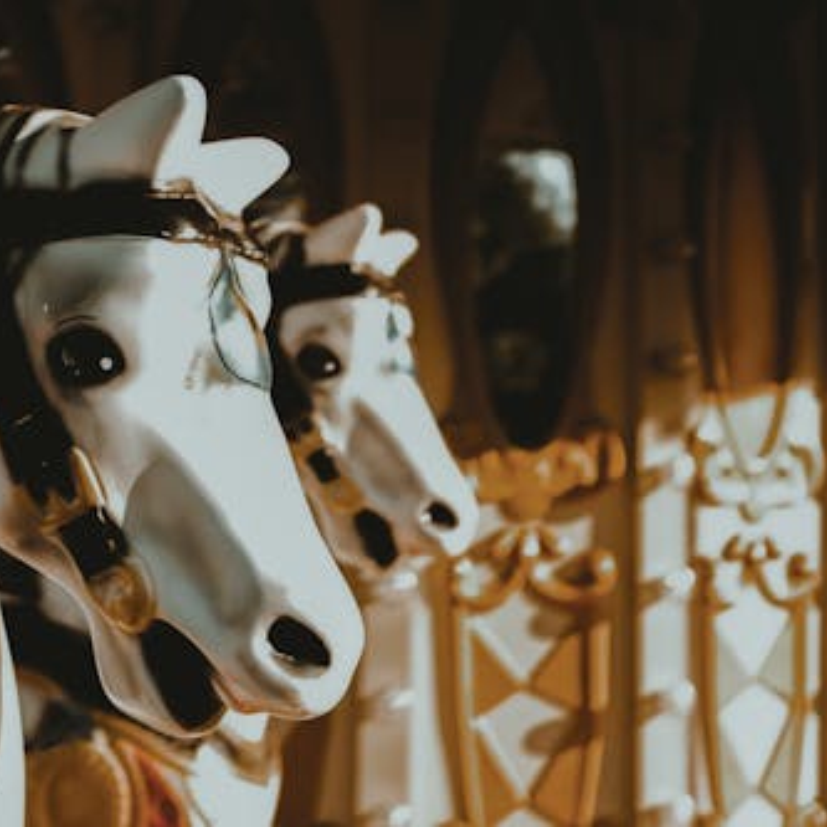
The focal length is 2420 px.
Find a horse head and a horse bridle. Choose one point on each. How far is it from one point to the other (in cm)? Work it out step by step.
Horse head: pixel (145, 415), depth: about 149.2 cm
Horse bridle: pixel (3, 351), depth: about 149.0 cm
Offset in the image plane: about 9.6 cm
Depth offset = 149.2 - 149.0 = 0.2 cm
Straight-line distance = sqrt(offset in the image plane^2 + depth offset^2) = sqrt(9.6^2 + 0.2^2) = 9.6 cm
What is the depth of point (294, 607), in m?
1.475
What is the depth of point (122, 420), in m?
1.491
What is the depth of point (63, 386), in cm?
149.3
